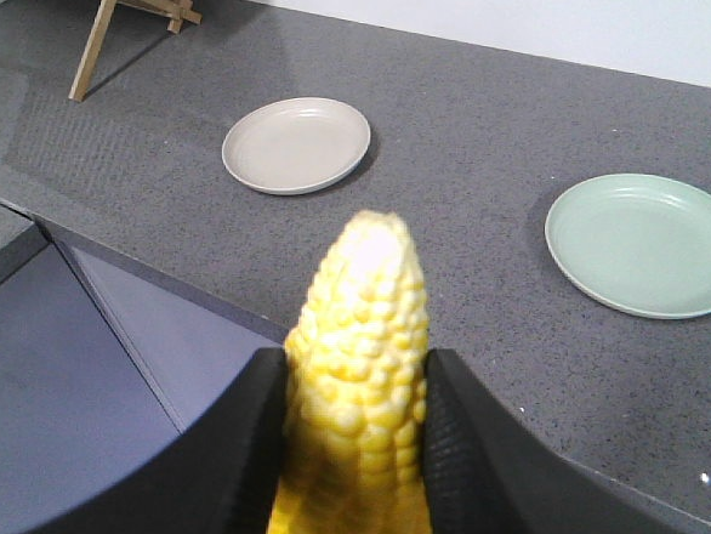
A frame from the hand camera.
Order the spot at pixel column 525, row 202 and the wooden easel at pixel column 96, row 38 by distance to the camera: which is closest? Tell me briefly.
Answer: the spot at pixel column 525, row 202
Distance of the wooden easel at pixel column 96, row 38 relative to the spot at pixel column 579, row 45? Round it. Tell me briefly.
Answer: Just about 73 cm.
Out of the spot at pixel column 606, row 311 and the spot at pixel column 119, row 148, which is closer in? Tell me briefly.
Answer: The spot at pixel column 606, row 311 is closer to the camera.
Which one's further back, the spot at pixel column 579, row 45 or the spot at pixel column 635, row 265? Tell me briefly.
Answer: Probably the spot at pixel column 579, row 45.
